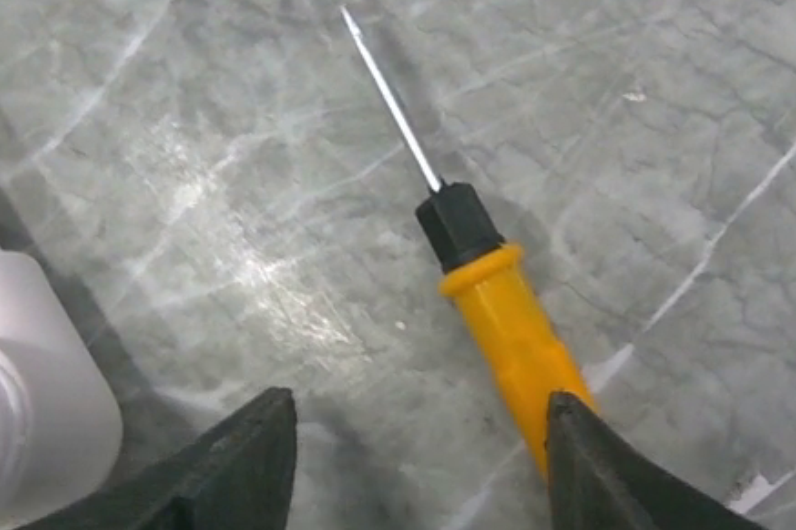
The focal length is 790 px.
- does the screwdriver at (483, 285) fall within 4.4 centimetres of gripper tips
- Yes
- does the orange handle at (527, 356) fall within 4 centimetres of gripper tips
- Yes
